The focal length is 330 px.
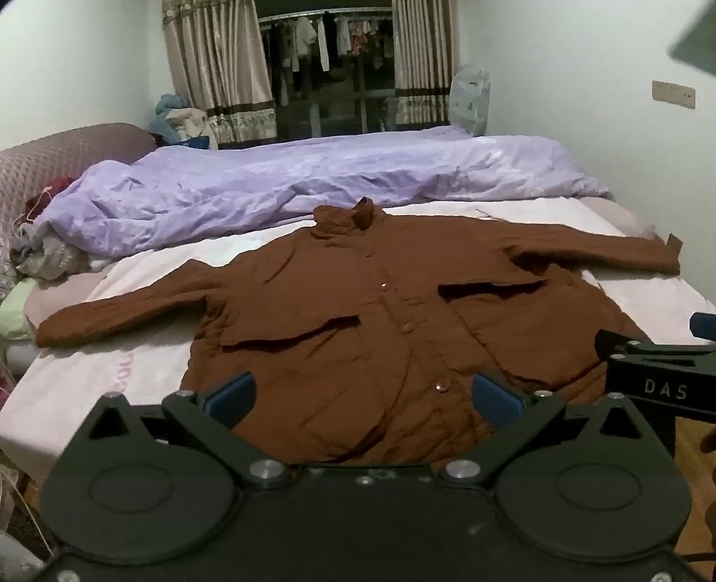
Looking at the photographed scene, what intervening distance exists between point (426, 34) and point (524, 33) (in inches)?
38.54

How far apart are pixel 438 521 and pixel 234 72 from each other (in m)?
2.846

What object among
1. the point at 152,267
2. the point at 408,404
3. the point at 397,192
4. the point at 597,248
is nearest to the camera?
the point at 408,404

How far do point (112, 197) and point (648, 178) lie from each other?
2117 millimetres

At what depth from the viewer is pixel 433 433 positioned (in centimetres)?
27.2

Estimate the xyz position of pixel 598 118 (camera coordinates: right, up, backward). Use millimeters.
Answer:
(1177, 914, -1254)

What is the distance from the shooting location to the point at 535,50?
1534 millimetres

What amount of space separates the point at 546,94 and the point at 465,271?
1915 millimetres

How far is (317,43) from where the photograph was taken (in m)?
2.529

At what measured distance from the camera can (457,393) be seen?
0.302 m

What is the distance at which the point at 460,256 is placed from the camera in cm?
53.8

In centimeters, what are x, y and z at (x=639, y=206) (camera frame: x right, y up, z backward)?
(126.0, 42.3, -115.8)

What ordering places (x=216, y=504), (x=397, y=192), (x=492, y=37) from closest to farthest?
(x=216, y=504) < (x=397, y=192) < (x=492, y=37)

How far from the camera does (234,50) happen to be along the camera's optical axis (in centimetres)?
193.0

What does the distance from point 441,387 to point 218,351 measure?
0.888 feet

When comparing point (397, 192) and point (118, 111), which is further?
point (118, 111)

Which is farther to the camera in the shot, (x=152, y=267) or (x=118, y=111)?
(x=118, y=111)

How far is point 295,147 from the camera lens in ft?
5.597

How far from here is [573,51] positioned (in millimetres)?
1221

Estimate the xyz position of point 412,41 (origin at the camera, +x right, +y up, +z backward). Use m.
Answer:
(0.361, 2.149, -2.228)

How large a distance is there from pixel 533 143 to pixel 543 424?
1.290 meters

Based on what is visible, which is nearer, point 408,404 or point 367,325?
point 408,404

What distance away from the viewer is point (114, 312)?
0.450 meters
